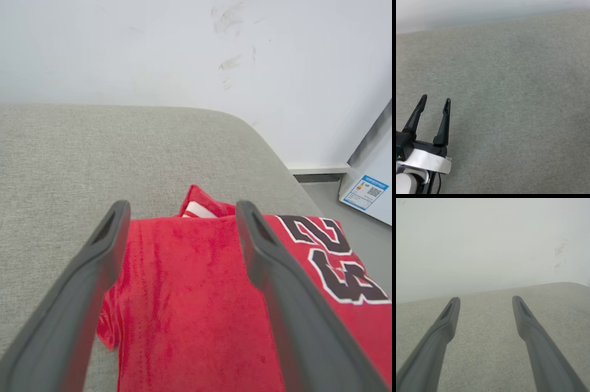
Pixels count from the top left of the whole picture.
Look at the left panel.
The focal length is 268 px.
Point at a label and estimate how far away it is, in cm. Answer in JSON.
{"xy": [366, 193], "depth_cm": 76.9}
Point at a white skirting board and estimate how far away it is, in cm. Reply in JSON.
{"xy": [316, 168], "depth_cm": 83.0}
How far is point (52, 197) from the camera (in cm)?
24.2
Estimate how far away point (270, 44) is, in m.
0.56
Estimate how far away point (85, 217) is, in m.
0.23
